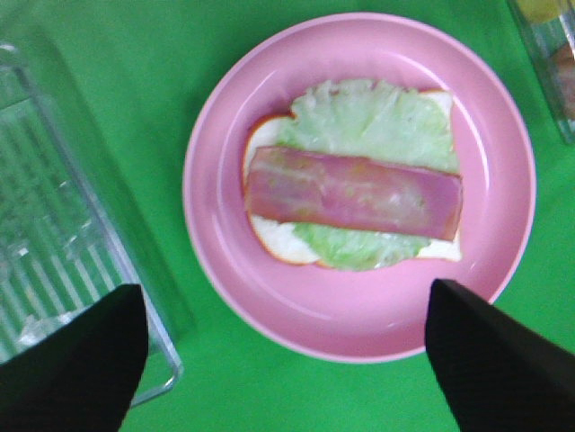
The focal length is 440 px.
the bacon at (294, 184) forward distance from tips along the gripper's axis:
139 mm
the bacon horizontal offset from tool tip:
7 mm right
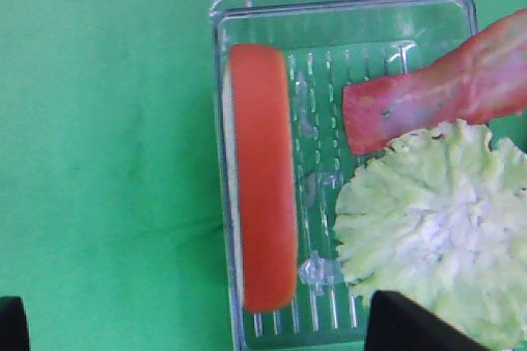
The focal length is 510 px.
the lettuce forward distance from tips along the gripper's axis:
151 mm
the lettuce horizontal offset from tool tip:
130 mm right
